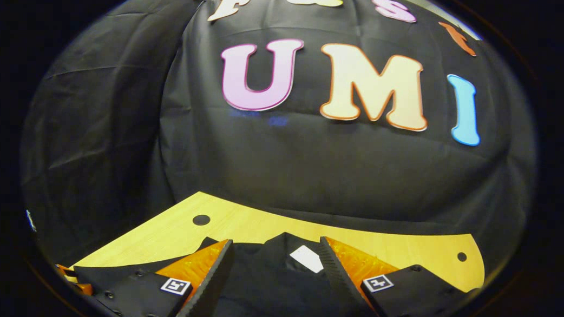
What's the depth of the point at column 300, row 120 in this frame? Reply in plain English.
Answer: Measured from the camera, the point at column 300, row 120 is 0.532m away.
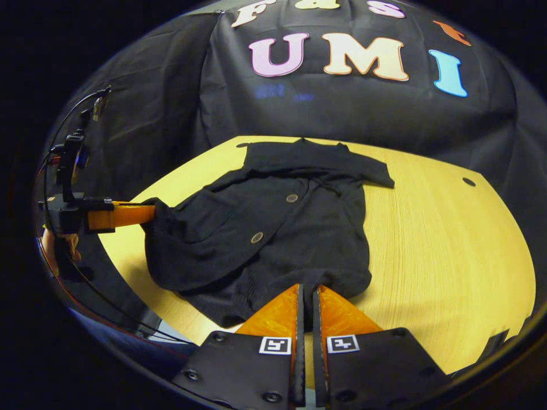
What's the depth of the point at column 387, row 337 in this frame? Reply in plain English.
Answer: Measured from the camera, the point at column 387, row 337 is 0.049m away.
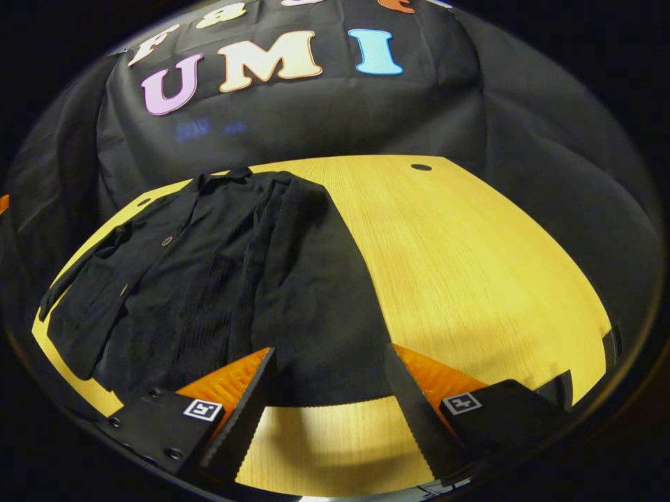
What's the depth of the black garment at column 216, row 279 in this frame? Reply in plain English.
Answer: Measured from the camera, the black garment at column 216, row 279 is 0.206m away.
